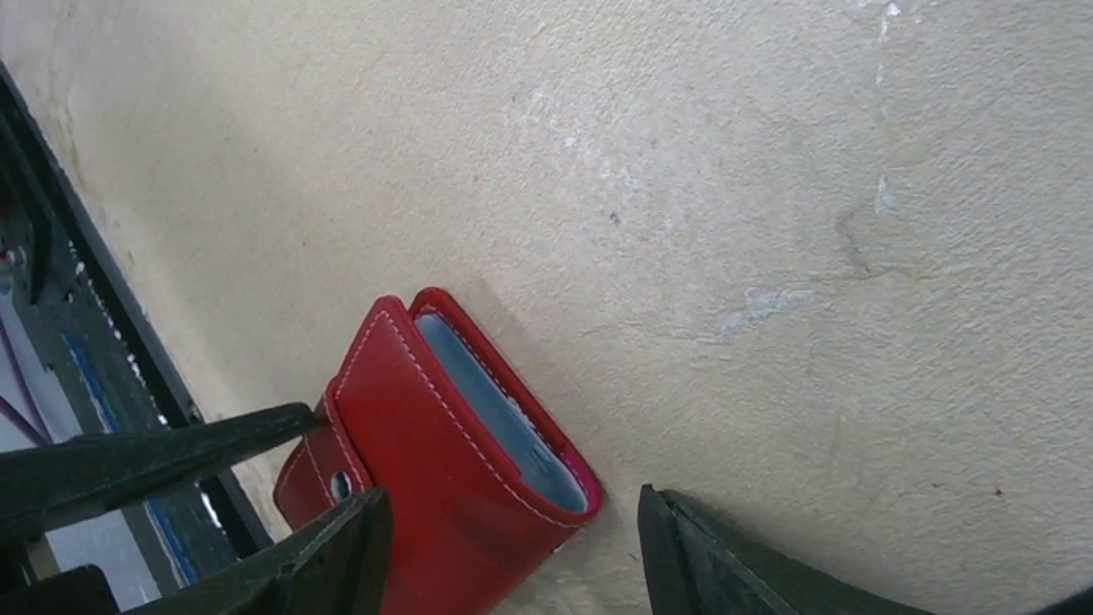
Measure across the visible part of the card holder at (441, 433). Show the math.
Actual span ≈ 7.5 cm
Opposite edges: (331, 380), (510, 592)
Span in the image = √((510 - 331)² + (592 - 380)²) = 277 px
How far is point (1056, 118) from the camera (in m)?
0.09
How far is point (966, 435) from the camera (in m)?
0.11
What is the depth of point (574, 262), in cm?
15.5
